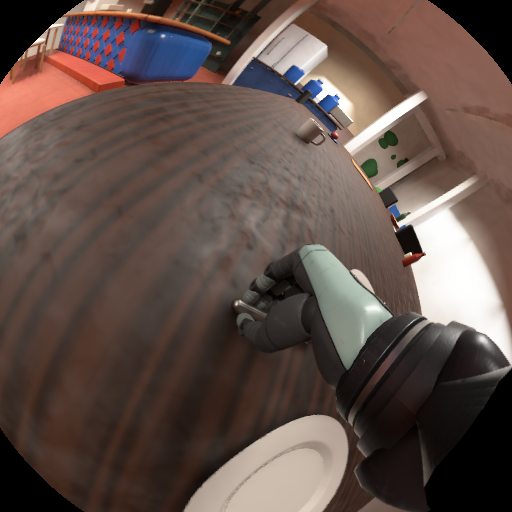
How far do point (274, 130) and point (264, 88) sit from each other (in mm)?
3266

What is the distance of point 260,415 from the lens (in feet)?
0.484

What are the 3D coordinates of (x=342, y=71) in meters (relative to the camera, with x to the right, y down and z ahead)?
(1.907, -4.068, 2.309)

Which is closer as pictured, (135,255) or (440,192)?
(135,255)

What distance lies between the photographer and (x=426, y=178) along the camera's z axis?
3067 mm

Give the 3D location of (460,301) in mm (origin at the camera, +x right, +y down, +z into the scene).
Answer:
(2823, 628, 1376)

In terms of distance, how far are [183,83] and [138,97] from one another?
212 mm

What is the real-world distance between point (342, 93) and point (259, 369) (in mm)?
4955

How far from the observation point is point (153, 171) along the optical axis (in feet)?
0.621

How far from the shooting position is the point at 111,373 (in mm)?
93

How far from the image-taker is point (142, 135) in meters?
0.196

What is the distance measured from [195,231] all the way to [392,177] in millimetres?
5384

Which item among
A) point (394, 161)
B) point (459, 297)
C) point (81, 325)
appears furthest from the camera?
point (394, 161)

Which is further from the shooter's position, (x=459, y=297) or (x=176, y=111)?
(x=459, y=297)

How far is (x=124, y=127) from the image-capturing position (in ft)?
0.591

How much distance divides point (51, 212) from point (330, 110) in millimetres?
3881

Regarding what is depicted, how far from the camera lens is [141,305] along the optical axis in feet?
0.438

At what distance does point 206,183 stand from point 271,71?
12.220 ft

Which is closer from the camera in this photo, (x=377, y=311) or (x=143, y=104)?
(x=377, y=311)

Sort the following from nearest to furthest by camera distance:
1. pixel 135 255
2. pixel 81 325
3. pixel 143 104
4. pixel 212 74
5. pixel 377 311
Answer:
pixel 377 311, pixel 81 325, pixel 135 255, pixel 143 104, pixel 212 74

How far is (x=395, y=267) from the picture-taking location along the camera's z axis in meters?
0.857

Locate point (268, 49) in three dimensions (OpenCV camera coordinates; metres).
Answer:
(0.229, -3.779, 1.866)

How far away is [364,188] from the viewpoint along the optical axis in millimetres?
1232
